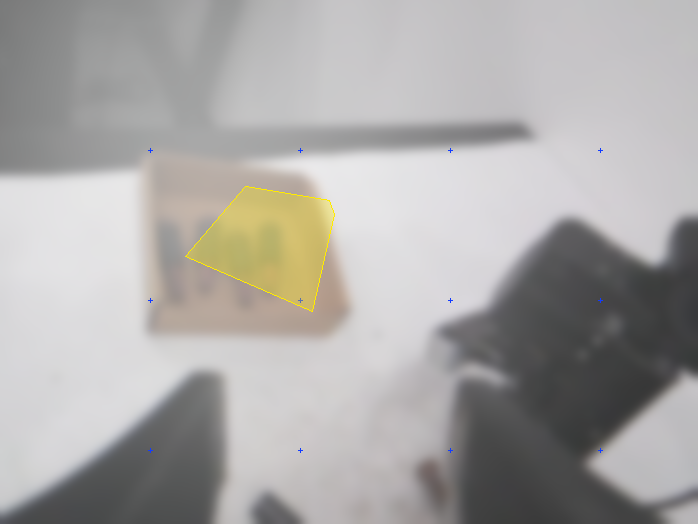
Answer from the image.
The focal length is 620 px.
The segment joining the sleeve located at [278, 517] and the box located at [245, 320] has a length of 14.0 cm.
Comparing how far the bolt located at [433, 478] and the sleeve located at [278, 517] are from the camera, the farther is the bolt.
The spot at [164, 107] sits 177.2 cm from the camera.
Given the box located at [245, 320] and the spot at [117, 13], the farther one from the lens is the spot at [117, 13].
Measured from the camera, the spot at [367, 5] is 114.7 cm away.
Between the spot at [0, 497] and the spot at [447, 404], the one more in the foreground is the spot at [0, 497].
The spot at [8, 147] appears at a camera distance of 51.0 cm.
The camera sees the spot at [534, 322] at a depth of 37.4 cm.
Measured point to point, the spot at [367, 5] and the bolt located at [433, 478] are 92.5 cm apart.
